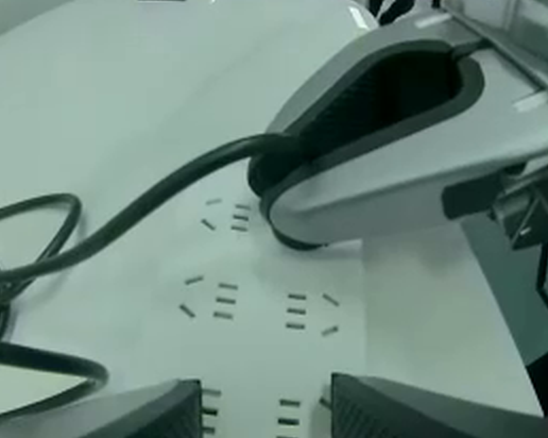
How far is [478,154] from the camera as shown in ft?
0.269

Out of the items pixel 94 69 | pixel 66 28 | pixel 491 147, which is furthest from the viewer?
pixel 66 28

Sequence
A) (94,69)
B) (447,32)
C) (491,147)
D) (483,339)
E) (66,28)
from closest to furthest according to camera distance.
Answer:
(491,147), (447,32), (483,339), (94,69), (66,28)

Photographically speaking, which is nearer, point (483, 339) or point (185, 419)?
point (185, 419)

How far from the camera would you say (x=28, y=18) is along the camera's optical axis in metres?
0.400

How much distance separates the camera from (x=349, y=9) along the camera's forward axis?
0.474 meters

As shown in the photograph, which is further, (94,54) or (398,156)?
(94,54)

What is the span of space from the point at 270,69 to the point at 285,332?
0.874ft

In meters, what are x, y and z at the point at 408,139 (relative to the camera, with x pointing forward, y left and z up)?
(0.095, -0.043, 0.025)

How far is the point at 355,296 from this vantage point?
139 mm

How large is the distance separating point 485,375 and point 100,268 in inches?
8.51

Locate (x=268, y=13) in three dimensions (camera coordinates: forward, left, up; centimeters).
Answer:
(40.6, 0.6, 29.2)

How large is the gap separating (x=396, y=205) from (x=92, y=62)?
0.331 meters

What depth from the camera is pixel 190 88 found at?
0.267 meters

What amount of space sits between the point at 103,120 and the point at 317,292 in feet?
0.696

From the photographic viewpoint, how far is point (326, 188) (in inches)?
4.01

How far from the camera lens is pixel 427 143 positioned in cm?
9.2

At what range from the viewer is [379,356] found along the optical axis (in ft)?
0.484

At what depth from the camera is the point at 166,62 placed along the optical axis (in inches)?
11.44

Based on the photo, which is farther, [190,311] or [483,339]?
[483,339]

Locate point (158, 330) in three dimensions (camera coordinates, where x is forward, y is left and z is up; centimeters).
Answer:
(12.2, 4.8, -4.6)

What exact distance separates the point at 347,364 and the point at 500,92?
0.115 meters

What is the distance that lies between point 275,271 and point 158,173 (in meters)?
0.113
